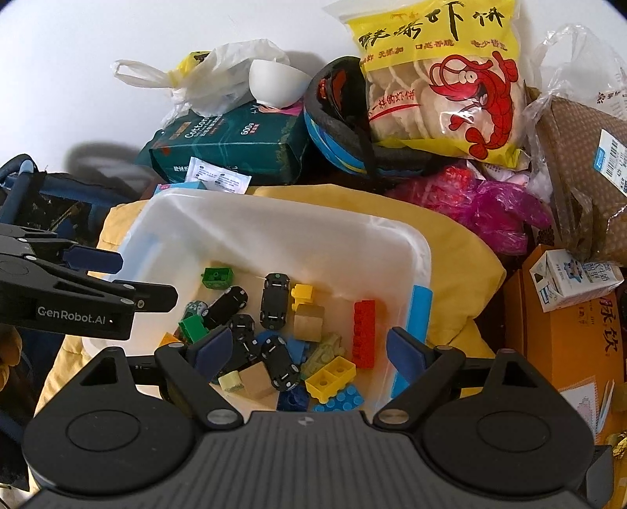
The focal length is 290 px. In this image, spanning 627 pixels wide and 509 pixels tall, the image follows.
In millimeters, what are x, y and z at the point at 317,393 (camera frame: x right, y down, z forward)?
(6, 125, 259)

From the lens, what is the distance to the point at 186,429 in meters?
0.05

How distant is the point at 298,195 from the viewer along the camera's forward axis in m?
0.37

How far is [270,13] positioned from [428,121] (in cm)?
32.3

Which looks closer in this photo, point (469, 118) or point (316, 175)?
point (469, 118)

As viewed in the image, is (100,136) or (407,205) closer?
(407,205)

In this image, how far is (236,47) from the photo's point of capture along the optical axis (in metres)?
0.33

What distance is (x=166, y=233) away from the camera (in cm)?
28.3

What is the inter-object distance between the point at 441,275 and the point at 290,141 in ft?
0.86

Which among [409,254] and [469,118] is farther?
[469,118]

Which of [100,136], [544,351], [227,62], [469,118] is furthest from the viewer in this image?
[100,136]

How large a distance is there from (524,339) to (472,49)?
32.5 cm

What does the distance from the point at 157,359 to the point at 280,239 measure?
0.679 feet

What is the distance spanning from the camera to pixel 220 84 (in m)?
0.38

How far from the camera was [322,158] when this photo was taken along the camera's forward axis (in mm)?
435

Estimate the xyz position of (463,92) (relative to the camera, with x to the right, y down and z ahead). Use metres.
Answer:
(0.166, -0.186, 0.248)

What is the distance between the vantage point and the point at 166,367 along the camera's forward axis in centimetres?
7.3

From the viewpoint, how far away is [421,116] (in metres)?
0.30

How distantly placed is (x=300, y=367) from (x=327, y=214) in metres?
0.16

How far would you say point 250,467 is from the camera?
1.63 inches

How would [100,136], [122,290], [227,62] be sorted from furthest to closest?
[100,136]
[227,62]
[122,290]

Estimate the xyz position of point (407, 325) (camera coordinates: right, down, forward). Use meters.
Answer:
(0.060, 0.039, 0.173)

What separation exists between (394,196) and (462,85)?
182 millimetres
